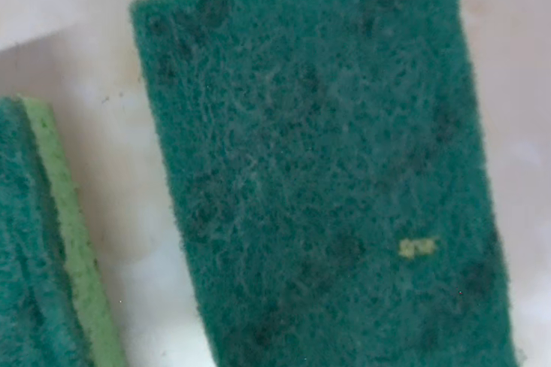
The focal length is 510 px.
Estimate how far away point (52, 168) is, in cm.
12.2
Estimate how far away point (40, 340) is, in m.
0.116
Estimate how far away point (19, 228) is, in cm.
11.3
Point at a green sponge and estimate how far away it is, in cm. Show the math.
Pixel: (307, 65)
Opposite edges: (185, 250), (490, 199)
Size in pixels = sqrt((490 - 185)^2 + (250 - 199)^2) = 309 px
True size ≈ 6.4 cm
Depth = focal length * true size / size in pixels = 510 * 6.4 / 309 = 10.6 cm
